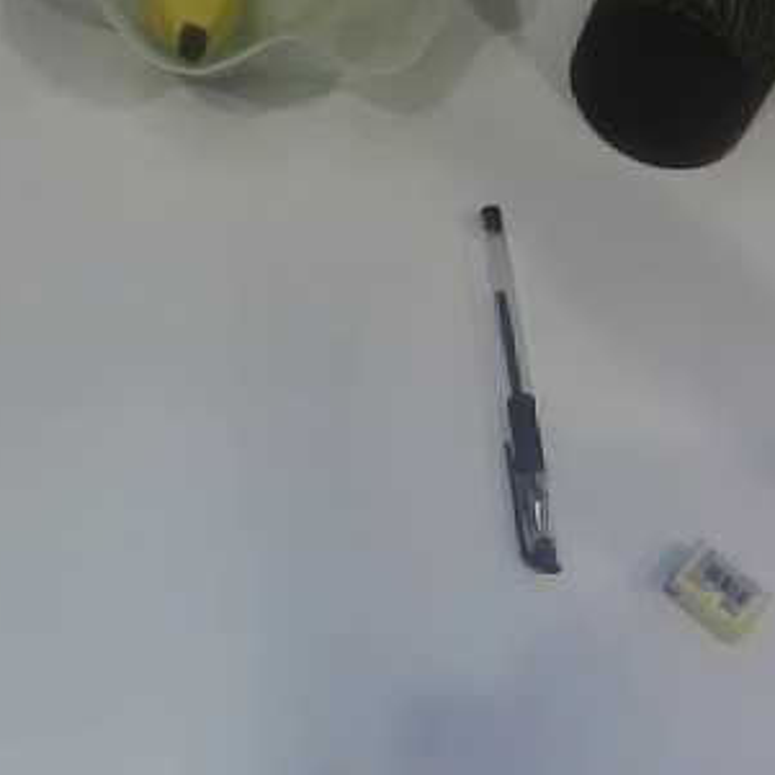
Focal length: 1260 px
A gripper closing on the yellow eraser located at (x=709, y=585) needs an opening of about 2 centimetres.
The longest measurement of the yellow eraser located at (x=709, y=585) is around 3 centimetres.
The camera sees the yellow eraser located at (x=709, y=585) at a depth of 44 centimetres.
